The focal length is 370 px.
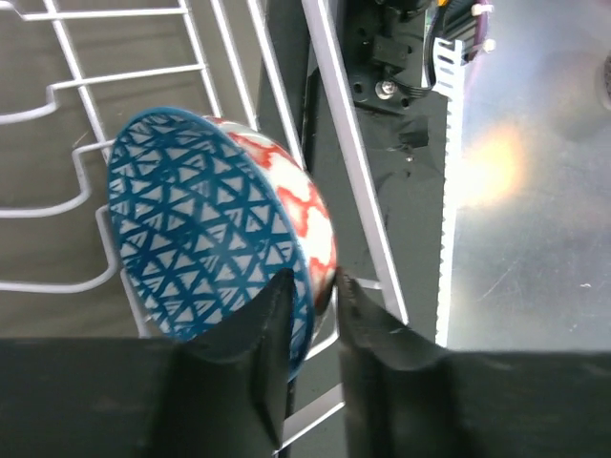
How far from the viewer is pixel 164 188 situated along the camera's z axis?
17.6 cm

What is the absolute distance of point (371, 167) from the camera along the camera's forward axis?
26.3cm

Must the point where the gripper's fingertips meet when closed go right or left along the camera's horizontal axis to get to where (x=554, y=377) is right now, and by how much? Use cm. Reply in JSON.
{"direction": "right", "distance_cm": 2.0}

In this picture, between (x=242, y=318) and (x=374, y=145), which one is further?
(x=374, y=145)

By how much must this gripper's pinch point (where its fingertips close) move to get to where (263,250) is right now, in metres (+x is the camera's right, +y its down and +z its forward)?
(-0.023, -0.009, 0.025)

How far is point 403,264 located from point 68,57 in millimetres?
237

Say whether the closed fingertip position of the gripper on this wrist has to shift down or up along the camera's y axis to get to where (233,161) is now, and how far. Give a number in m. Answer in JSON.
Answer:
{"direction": "up", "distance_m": 0.049}

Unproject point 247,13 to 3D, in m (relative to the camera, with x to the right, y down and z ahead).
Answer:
(-0.039, -0.134, 0.229)

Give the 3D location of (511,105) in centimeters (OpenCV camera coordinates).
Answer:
(18.2, -11.3, 33.5)

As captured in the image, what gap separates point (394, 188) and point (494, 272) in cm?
12.8

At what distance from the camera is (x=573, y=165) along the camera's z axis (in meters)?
0.374

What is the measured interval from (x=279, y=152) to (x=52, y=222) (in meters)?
0.129

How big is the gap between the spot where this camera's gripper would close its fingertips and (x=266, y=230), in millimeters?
35

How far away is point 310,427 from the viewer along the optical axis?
0.793ft

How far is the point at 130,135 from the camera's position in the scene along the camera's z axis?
149 mm

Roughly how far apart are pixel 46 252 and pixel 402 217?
8.61 inches

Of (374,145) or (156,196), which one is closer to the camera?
(156,196)

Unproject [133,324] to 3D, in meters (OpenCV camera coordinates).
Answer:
(-0.094, 0.050, 0.196)

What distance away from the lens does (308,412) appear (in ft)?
0.780

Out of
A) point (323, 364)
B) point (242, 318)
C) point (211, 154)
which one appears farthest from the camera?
point (323, 364)

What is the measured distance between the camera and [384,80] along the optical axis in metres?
0.260

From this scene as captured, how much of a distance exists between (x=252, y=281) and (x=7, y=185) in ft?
0.406

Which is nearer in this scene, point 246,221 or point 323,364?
point 246,221

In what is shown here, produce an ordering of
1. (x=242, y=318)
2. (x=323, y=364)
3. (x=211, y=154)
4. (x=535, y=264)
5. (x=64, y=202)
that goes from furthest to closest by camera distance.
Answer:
(x=535, y=264) > (x=323, y=364) > (x=64, y=202) > (x=211, y=154) > (x=242, y=318)

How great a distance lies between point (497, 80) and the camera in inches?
12.95

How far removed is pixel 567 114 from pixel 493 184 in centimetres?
13.6

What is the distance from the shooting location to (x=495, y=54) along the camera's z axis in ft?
1.077
